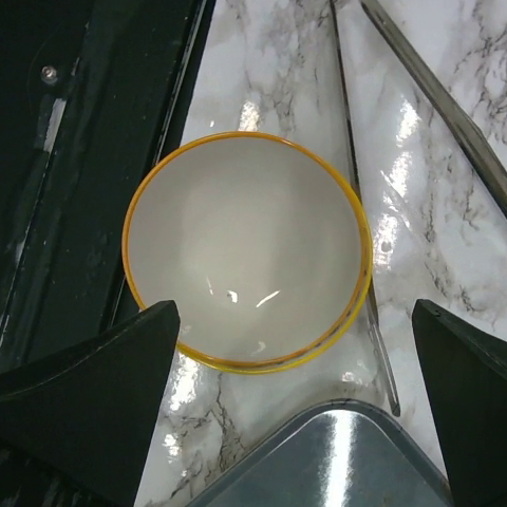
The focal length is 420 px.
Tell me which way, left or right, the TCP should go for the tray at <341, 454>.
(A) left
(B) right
B
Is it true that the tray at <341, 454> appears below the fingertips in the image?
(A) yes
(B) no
A
